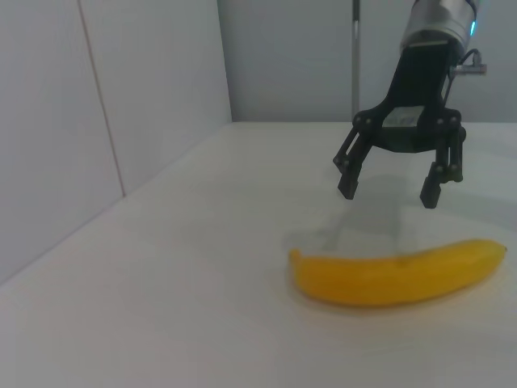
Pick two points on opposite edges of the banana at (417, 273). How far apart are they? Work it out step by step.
Physical size: about 16.9 cm
Endpoints: (294, 281), (495, 269)
Size in the image = sqrt((495 - 294)^2 + (281 - 269)^2) = 201 px
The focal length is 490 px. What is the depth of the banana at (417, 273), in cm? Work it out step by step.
Depth = focal length * physical size / size in the image = 490 * 16.9 / 201 = 41.2 cm
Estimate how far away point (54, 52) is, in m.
0.520
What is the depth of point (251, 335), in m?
0.384
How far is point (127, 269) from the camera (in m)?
0.493
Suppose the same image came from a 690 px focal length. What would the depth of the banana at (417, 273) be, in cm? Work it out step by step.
Depth = focal length * physical size / size in the image = 690 * 16.9 / 201 = 58.0 cm
